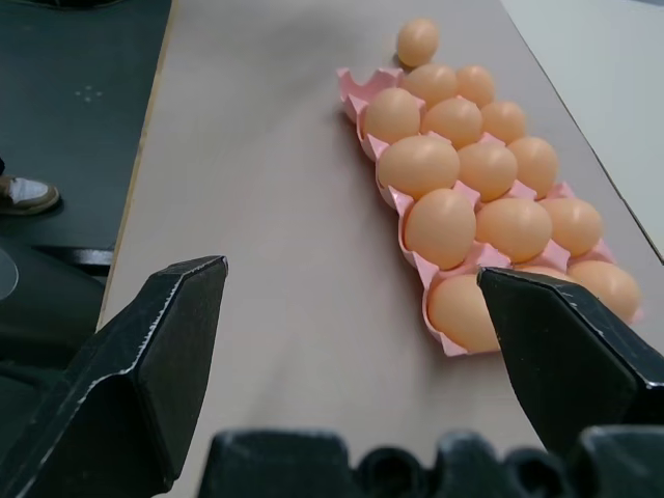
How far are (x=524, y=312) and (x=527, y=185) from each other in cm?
21.7

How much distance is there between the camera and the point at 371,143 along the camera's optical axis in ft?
0.860

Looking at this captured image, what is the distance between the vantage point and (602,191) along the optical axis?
0.339 meters

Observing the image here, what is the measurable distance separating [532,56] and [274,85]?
12.06 inches

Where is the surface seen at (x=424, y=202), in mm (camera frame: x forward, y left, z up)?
(229, -54, 25)

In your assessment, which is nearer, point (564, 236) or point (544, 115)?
point (564, 236)

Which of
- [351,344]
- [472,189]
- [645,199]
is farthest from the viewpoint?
[645,199]

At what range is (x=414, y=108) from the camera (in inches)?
10.96

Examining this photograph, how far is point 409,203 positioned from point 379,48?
0.740 ft

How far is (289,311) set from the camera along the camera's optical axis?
0.707ft

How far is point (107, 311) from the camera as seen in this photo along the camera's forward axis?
195 millimetres

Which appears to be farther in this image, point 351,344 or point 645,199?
point 645,199

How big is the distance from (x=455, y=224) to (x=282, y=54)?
230 millimetres

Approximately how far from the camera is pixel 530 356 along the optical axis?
0.081m

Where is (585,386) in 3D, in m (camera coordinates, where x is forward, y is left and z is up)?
(0.067, -0.042, -0.023)

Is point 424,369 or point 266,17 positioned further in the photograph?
point 266,17

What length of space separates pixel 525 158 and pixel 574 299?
22.8 cm

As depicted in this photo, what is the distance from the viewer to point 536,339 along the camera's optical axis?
0.259 ft

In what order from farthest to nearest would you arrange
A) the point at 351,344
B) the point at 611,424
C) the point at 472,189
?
1. the point at 472,189
2. the point at 351,344
3. the point at 611,424

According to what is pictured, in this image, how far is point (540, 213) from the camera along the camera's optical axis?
234 mm

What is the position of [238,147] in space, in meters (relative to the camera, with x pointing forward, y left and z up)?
(0.278, 0.061, 0.068)

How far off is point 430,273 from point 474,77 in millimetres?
187

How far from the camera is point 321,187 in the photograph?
0.275 metres
